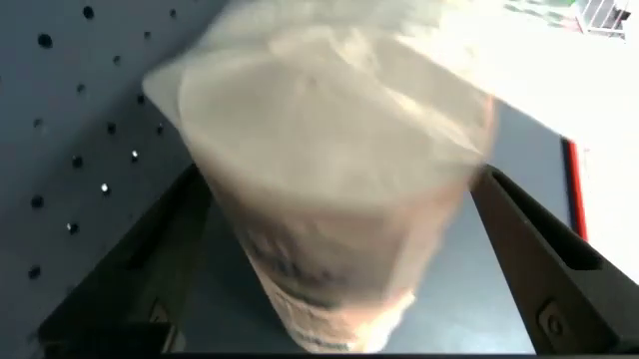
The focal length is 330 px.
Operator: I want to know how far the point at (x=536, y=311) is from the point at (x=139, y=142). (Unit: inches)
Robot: 8.4 in
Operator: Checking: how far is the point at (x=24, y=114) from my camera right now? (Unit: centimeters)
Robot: 15.0 cm
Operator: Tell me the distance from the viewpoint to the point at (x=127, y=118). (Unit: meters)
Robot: 0.194 m
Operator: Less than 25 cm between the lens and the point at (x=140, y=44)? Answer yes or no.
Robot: yes
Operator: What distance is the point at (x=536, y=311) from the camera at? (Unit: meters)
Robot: 0.085 m
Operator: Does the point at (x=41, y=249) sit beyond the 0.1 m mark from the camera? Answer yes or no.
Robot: yes
